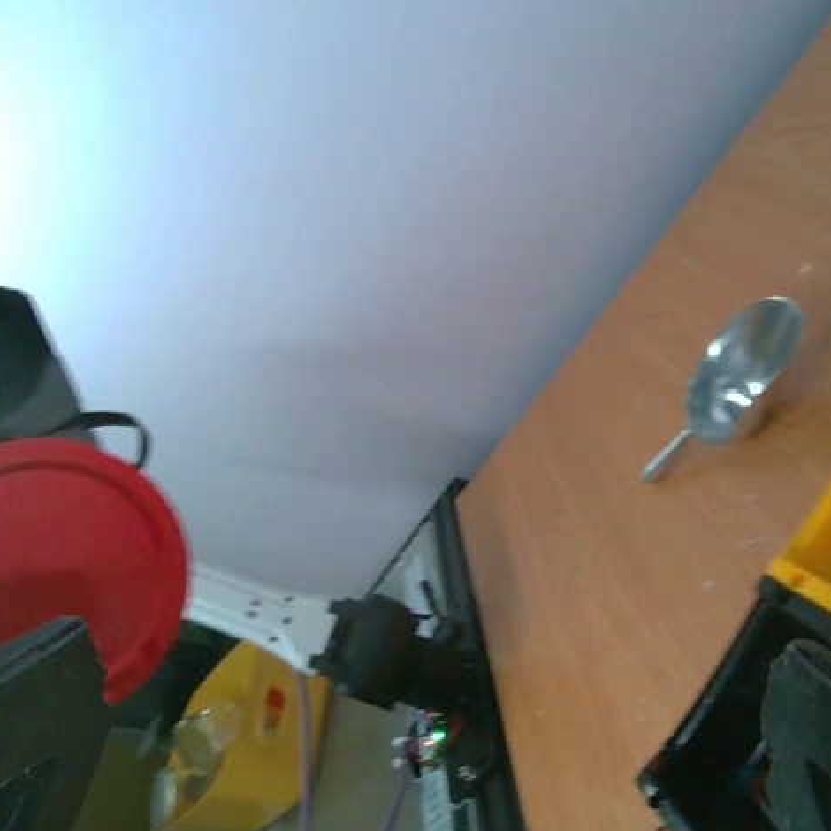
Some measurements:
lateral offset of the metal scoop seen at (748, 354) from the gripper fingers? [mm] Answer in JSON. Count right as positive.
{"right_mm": 208}
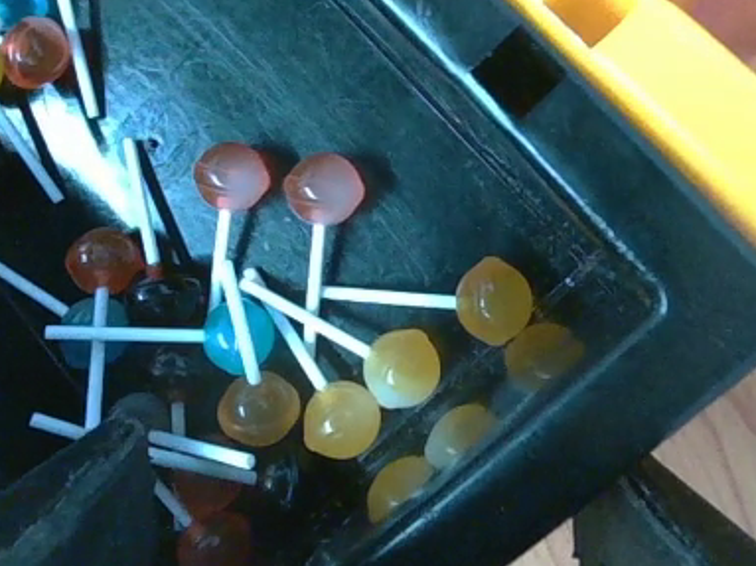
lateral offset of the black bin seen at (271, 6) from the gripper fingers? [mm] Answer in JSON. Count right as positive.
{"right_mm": -22}
